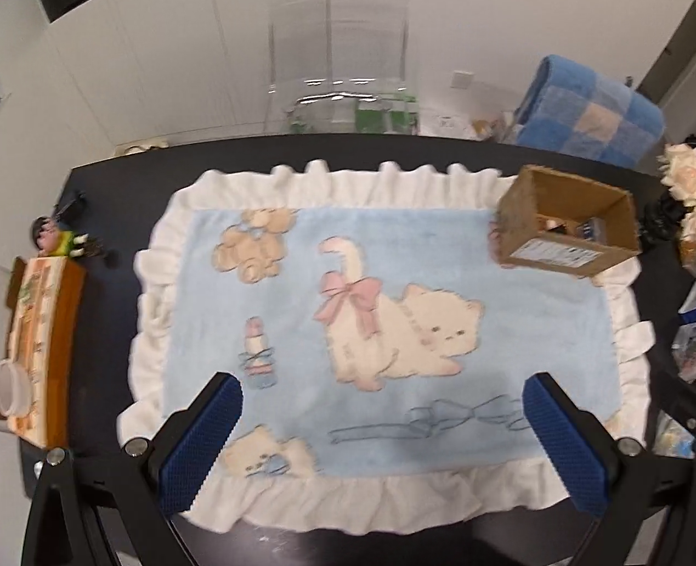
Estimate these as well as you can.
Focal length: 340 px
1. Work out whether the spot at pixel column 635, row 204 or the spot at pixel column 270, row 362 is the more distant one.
the spot at pixel column 635, row 204
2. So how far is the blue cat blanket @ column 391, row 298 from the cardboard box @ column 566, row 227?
roughly 317mm
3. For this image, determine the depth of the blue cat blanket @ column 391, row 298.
roughly 448mm
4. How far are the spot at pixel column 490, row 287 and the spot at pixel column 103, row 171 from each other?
roughly 790mm
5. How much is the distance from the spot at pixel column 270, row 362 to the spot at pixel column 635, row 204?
roughly 771mm
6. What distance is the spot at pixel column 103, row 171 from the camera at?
roughly 560mm
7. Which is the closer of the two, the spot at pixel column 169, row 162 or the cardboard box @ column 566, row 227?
the cardboard box @ column 566, row 227
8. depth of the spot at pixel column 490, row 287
roughly 449mm
